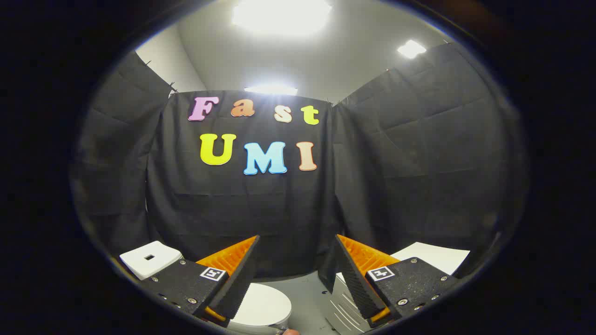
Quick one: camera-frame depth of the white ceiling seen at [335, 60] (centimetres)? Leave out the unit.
170.2
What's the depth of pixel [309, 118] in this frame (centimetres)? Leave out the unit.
150.0
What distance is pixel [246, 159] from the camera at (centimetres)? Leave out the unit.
120.0
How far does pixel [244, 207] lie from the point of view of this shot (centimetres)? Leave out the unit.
111.1
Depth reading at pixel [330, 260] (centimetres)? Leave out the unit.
115.7
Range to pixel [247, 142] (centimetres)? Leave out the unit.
123.2
